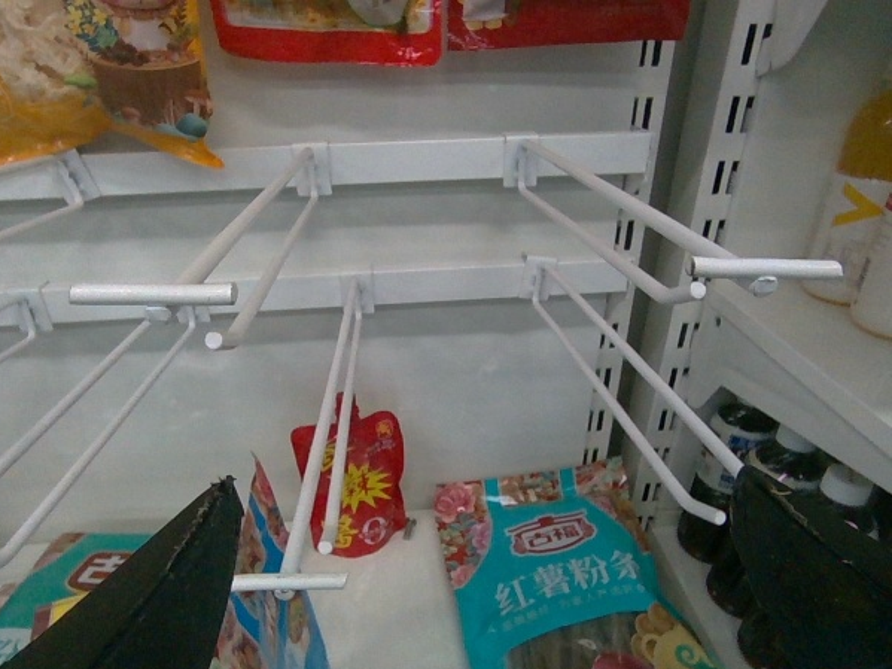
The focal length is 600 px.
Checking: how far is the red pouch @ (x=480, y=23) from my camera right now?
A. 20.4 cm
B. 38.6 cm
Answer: B. 38.6 cm
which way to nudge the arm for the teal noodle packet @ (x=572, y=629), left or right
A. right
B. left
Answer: A. right
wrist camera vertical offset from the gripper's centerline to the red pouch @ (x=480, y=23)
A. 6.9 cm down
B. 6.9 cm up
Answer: B. 6.9 cm up
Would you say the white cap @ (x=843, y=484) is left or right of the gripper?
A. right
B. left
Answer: A. right
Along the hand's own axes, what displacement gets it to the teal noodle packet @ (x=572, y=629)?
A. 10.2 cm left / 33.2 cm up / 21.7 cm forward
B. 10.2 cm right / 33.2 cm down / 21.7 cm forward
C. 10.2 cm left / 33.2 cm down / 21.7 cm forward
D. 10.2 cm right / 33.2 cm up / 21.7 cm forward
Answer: B. 10.2 cm right / 33.2 cm down / 21.7 cm forward
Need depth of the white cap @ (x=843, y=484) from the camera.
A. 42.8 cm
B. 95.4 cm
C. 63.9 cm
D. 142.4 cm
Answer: A. 42.8 cm
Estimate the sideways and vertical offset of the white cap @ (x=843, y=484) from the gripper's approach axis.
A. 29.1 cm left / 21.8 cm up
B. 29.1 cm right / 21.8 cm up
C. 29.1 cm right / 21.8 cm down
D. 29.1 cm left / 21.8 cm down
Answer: C. 29.1 cm right / 21.8 cm down
